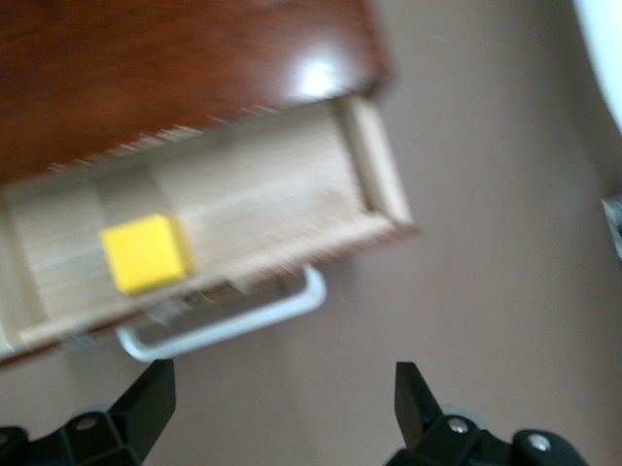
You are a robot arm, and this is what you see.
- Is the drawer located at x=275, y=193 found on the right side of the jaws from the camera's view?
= Nope.
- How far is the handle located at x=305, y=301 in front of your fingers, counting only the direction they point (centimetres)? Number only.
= 16.0
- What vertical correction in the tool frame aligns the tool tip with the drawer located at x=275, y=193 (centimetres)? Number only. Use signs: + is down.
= -7.6
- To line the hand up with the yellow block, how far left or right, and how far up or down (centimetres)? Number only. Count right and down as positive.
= (-11.0, -3.4)
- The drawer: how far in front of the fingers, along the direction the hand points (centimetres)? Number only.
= 19.1
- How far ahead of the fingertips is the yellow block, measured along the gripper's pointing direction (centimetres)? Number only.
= 11.8
